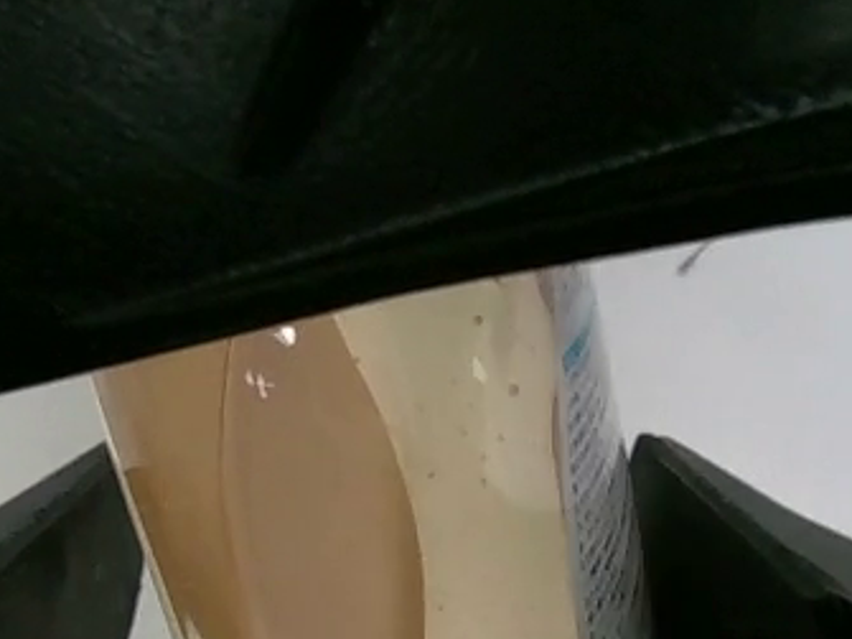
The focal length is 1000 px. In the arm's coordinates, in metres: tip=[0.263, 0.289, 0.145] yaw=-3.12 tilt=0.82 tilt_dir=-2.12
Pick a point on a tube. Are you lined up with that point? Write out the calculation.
Tube: at (387, 596)
Going straight down, the gripper lands at: (385, 456)
Offset right in the image ≈ -0.023 m
Offset up in the image ≈ 0.001 m
Image right, in the arm's axes = (cos(yaw), sin(yaw)) = (cos(-3.12), sin(-3.12)) = (-1.000, -0.022)
Image up, in the arm's axes = (-sin(yaw), cos(yaw)) = (0.022, -1.000)
Move = offset right × image right + offset up × image up = -0.023 × (-1.000, -0.022) + 0.001 × (0.022, -1.000) = (0.023, 0.000) m
Goal = tip + move = (0.263, 0.289) + (0.023, 0.000) = (0.286, 0.289) m
Length of the move = √(0.023² + 0.000²) = 0.023 m
Lined up (within 0.02 m)? 0.023 ≥ 0.02, so no
